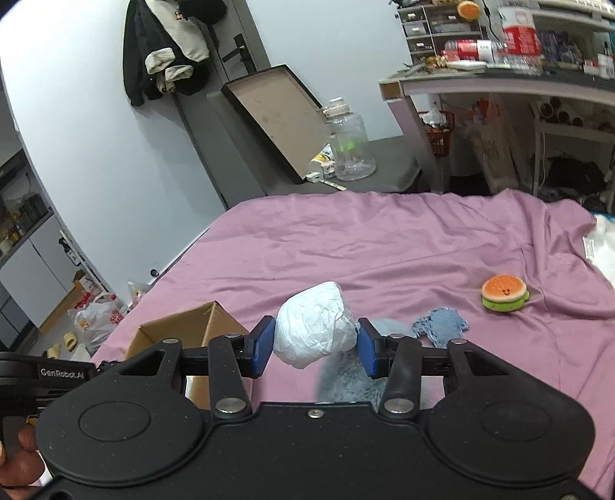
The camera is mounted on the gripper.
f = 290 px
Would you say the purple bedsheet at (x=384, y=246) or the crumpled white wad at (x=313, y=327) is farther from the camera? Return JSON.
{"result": "purple bedsheet"}
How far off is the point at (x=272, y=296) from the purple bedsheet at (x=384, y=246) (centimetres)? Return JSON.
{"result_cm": 19.0}
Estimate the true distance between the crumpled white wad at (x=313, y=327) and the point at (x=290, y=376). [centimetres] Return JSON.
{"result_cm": 22.2}
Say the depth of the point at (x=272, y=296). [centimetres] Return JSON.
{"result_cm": 42.5}
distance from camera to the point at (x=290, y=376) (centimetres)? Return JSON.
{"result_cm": 31.4}
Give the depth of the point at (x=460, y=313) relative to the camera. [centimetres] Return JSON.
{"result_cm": 30.9}
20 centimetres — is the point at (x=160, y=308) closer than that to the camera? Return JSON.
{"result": false}
